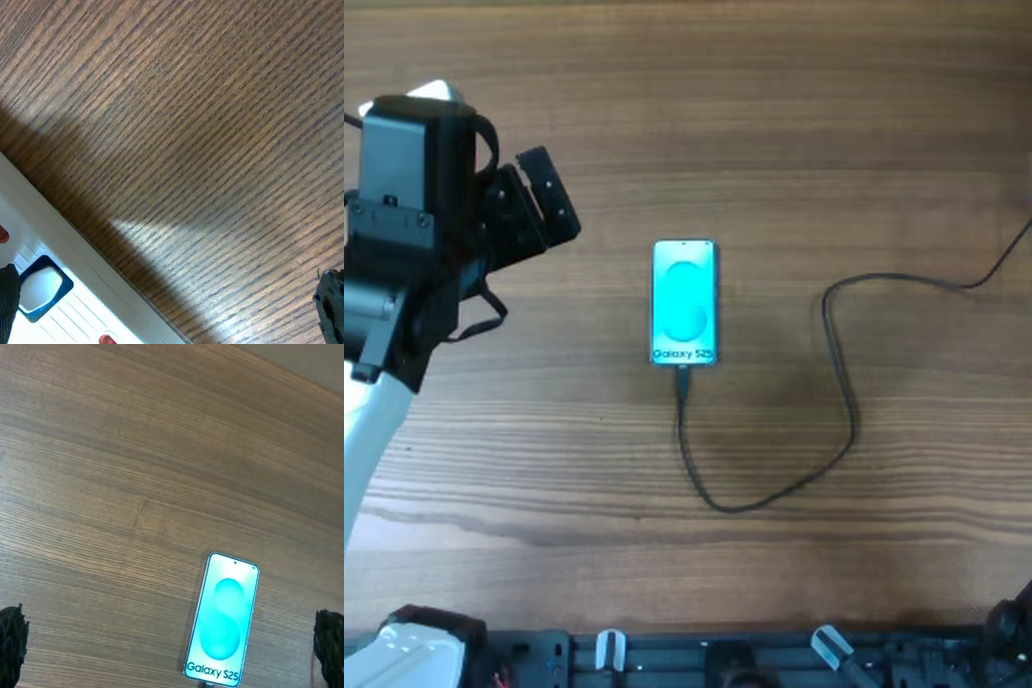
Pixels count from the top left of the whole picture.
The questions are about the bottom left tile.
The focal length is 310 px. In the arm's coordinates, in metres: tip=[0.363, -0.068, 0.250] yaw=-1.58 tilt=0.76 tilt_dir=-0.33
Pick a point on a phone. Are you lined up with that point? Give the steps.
Phone: at (223, 619)
Spot straight below the gripper: (107, 604)
Error right in the image ~ 0.136 m
Error up in the image ~ -0.018 m
Image right, in the arm's axes = (cos(yaw), sin(yaw)) = (cos(-1.58), sin(-1.58)) = (-0.009, -1.000)
Image up, in the arm's axes = (-sin(yaw), cos(yaw)) = (1.000, -0.009)
Move = error right * image right + error up * image up = 0.136 * (-0.009, -1.000) + (-0.018) * (1.000, -0.009) = (-0.019, -0.136) m
Target = tip + move = (0.363, -0.068) + (-0.019, -0.136) = (0.344, -0.204) m
Distance to move = sqrt((-0.019)**2 + (-0.136)**2) = 0.137 m
Lined up (within 0.02 m)? 0.137 >= 0.02, so no
